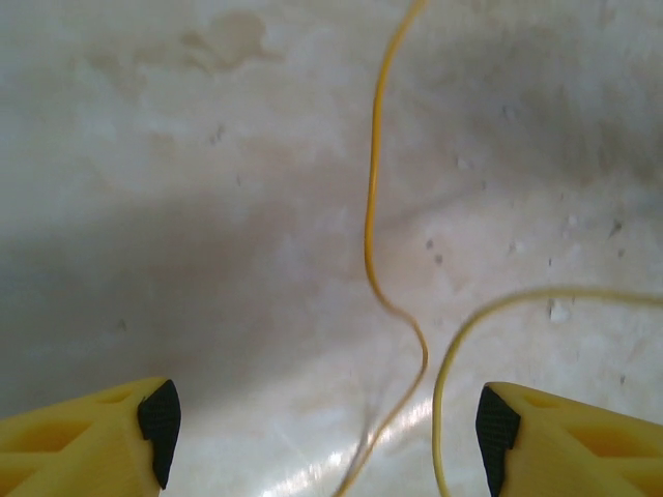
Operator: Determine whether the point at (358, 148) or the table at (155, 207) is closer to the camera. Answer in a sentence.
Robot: Out of the point at (358, 148) and the table at (155, 207), closest to the camera is the table at (155, 207).
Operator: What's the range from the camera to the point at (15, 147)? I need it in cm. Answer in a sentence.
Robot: The depth of the point at (15, 147) is 14cm.
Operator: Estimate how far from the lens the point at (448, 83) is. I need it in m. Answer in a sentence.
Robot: Relative to the camera, the point at (448, 83) sits at a depth of 0.22m.
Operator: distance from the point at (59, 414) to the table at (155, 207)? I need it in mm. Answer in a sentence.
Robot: distance from the point at (59, 414) to the table at (155, 207) is roughly 96mm
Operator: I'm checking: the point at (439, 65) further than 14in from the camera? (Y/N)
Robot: N
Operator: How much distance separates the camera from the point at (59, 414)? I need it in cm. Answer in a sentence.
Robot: In camera coordinates, the point at (59, 414) has a depth of 7cm.
